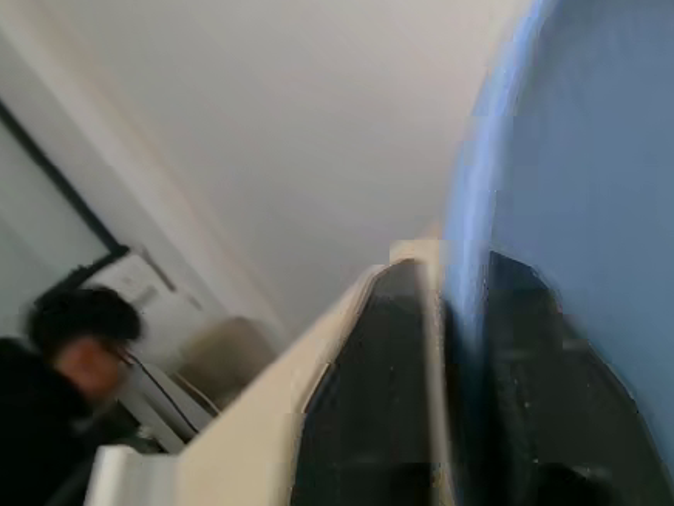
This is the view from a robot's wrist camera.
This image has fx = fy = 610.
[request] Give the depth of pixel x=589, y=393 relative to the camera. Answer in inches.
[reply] Close to 2.5 inches.
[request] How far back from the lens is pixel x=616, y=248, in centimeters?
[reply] 12.5 centimeters, roughly.
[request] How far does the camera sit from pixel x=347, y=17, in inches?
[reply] Estimated at 32.5 inches.
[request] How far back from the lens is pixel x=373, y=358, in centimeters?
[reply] That's 6.8 centimeters.
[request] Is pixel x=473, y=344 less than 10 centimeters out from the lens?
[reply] Yes.
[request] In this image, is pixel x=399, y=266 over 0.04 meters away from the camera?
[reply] Yes.
